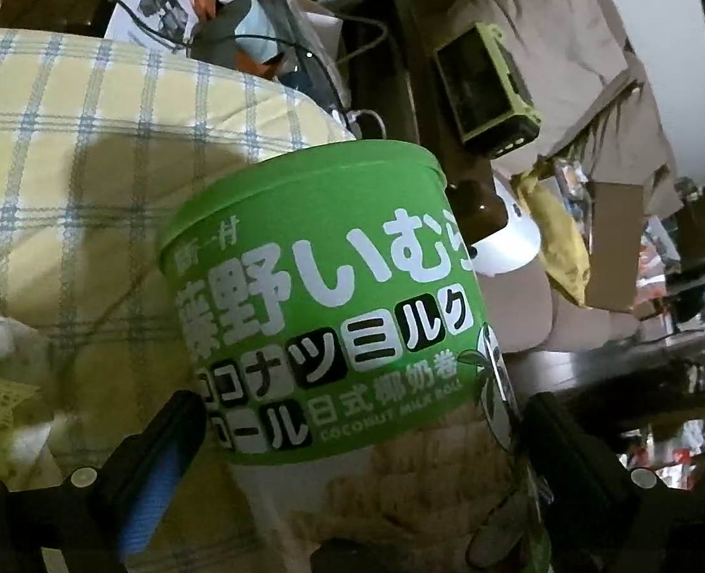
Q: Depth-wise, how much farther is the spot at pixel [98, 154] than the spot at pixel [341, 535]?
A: Around 59 millimeters
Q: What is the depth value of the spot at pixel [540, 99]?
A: Around 708 millimeters
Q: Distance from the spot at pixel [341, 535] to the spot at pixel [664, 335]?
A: Around 5026 millimeters
